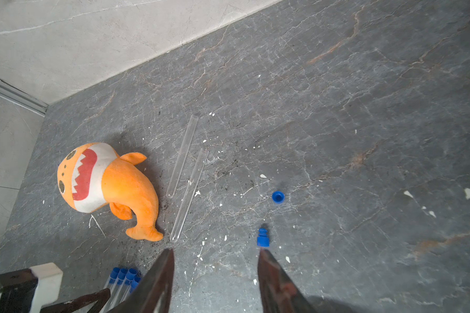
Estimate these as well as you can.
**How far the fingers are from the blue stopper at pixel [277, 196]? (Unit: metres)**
0.164 metres

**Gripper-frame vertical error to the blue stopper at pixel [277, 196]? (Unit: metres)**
Down: 0.063 metres

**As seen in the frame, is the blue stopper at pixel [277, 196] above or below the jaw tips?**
Above

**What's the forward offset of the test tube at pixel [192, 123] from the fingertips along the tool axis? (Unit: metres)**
0.274 metres

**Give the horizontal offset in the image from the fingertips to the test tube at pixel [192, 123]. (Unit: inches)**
Left: 2.0 inches

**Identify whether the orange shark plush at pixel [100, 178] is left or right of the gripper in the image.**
Left

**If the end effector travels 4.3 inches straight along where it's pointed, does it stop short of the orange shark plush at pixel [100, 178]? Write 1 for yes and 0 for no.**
1

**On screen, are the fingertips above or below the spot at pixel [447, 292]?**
Above

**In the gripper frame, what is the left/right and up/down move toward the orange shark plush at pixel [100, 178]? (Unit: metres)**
Left: 0.194 metres and down: 0.071 metres

